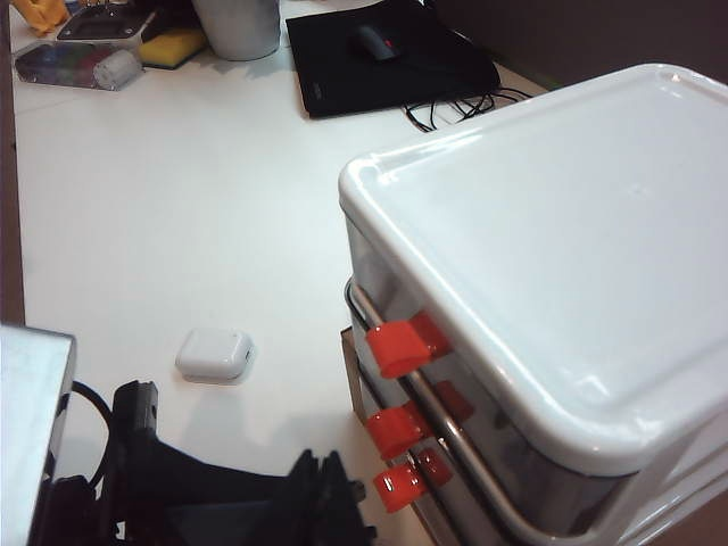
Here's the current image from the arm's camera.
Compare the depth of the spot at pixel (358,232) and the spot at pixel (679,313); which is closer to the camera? spot at pixel (679,313)
